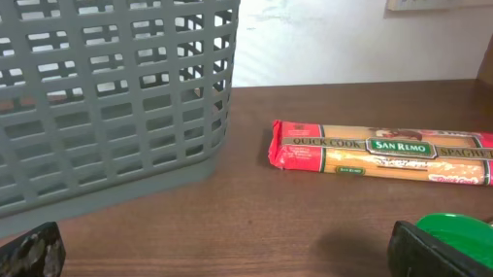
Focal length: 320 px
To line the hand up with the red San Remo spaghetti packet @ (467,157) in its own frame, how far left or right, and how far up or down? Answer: 27.5 centimeters to the right; 11.6 centimeters down
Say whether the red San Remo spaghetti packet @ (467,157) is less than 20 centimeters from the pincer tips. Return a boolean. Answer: false
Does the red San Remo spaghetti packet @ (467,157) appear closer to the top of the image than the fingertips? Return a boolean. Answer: true
